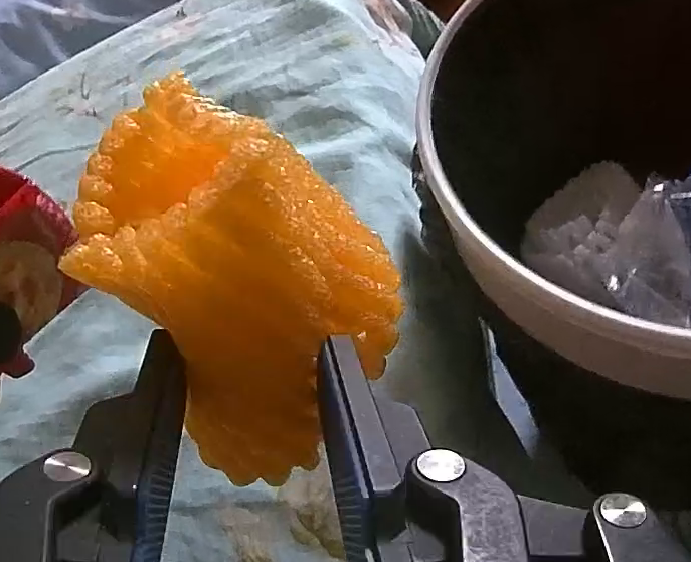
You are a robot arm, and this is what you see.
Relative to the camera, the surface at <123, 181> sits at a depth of 11.9 cm.
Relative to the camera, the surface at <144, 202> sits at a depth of 11.9 cm.
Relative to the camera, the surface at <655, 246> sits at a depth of 15.6 cm.
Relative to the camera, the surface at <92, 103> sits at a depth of 39.4 cm.
